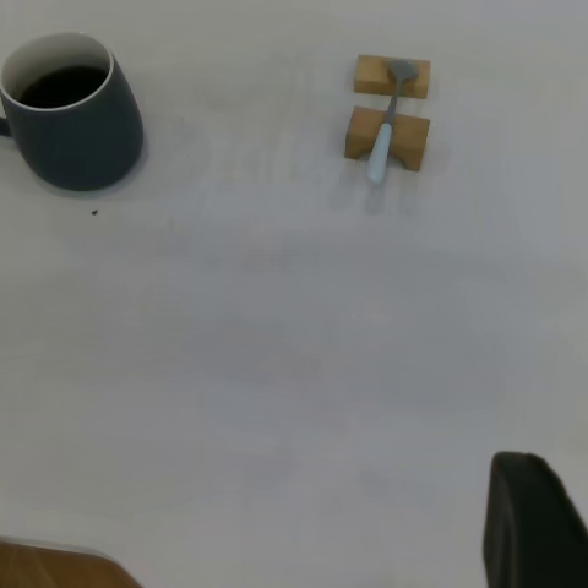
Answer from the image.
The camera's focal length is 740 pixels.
Q1. Could the gripper sweep through the whole left half of the photo and hit the cup?
A1. Yes.

Q2. Drag the cup horizontally toward the nearest side edge of the frame. Which of its sides is at the back, right or left?
A2. Right.

